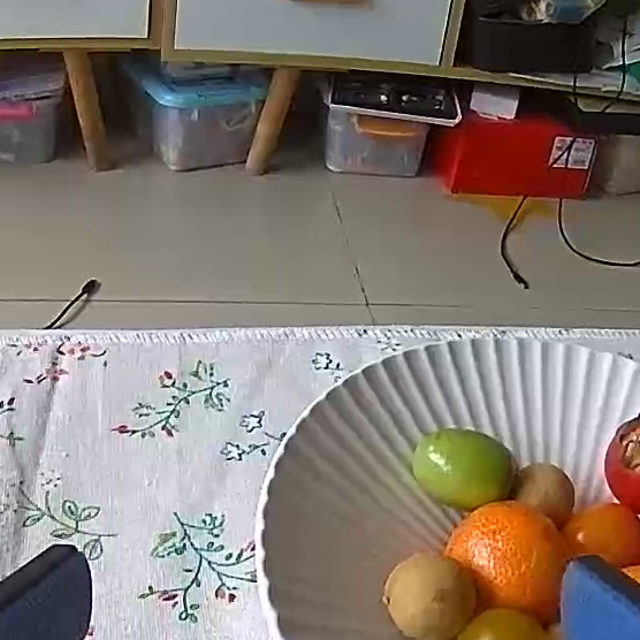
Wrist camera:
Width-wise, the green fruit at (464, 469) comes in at 3.3 cm.
